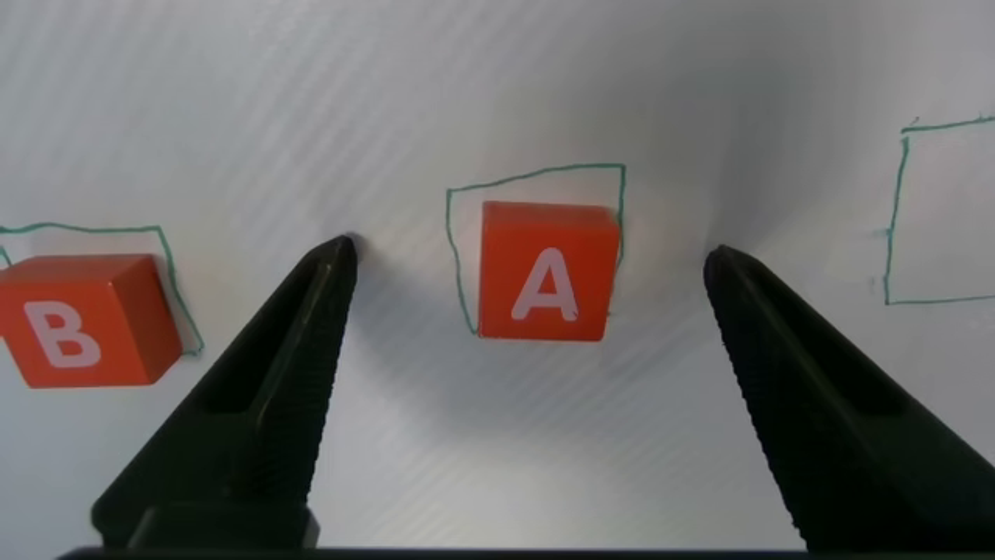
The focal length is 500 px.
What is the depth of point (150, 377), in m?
0.122
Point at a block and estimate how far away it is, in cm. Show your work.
Pixel: (87, 327)
Edges: (88, 255), (92, 384)
Apparent span = sqrt((92 - 88)^2 + (384 - 255)^2) = 129 px
Actual span: about 3.1 cm
Distance = focal length * actual span / apparent span = 500 * 3.1 / 129 = 12.0 cm
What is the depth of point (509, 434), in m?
0.149
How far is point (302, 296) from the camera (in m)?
0.102
